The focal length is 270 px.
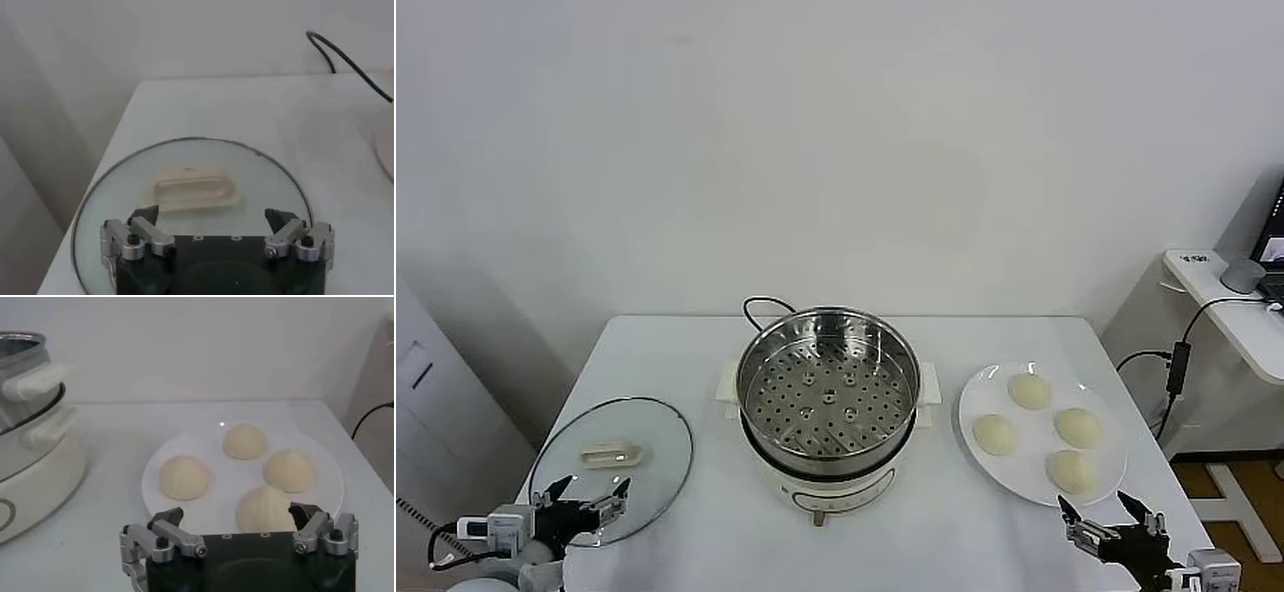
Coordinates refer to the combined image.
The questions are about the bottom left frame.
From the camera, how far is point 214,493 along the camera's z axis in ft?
1.352

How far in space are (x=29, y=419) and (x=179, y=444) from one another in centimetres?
24.8

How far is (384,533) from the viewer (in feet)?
1.064

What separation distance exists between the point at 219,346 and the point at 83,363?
35.0cm

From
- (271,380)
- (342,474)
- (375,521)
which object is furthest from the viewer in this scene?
(271,380)

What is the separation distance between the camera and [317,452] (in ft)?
1.472

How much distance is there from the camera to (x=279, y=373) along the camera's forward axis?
0.654 meters

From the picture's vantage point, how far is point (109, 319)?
632mm

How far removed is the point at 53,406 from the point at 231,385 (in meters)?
0.436

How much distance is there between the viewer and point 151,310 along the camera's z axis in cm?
60.8

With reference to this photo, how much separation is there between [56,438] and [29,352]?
11.0 cm

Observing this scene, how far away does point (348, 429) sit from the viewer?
71.7 centimetres

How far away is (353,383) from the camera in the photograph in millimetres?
643

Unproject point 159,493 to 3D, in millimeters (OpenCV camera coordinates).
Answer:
(-54, 74, 404)

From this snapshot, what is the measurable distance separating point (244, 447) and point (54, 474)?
317 mm

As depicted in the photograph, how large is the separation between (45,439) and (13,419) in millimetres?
39

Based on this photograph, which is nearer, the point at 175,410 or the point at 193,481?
the point at 193,481

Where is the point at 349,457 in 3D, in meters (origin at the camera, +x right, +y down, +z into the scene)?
(0.285, 0.023, 0.466)

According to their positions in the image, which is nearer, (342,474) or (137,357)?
(342,474)

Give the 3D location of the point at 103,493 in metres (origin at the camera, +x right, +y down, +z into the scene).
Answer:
(-0.149, 0.078, 0.441)

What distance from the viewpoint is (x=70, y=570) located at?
0.323 meters

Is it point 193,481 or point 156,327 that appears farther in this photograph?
point 156,327

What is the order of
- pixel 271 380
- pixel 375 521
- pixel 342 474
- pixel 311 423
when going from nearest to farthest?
pixel 375 521 < pixel 342 474 < pixel 311 423 < pixel 271 380
